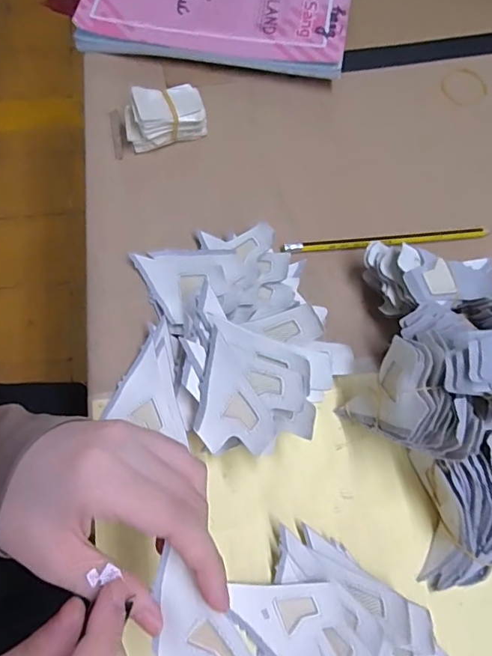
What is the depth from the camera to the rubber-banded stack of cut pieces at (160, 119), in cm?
43.2
